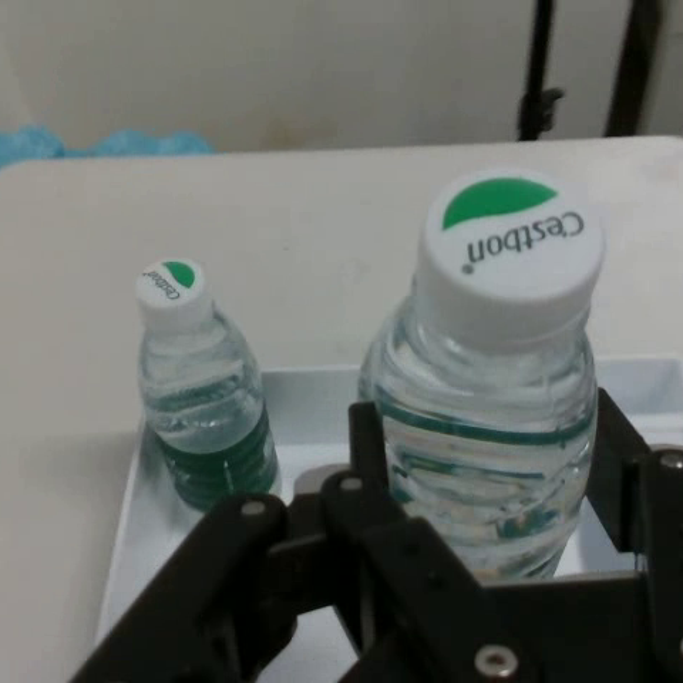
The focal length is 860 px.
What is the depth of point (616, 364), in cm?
47.2
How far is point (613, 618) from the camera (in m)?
0.11
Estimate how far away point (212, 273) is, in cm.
65.0
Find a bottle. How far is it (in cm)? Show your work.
Location: (199, 377)
Opposite edges: (141, 394), (260, 371)
Size in pixels = sqrt((260 - 141)**2 + (394 - 371)**2) = 121 px
Actual size ~ 5.7 cm
Depth = focal length * actual size / size in pixels = 860 * 5.7 / 121 = 40.5 cm
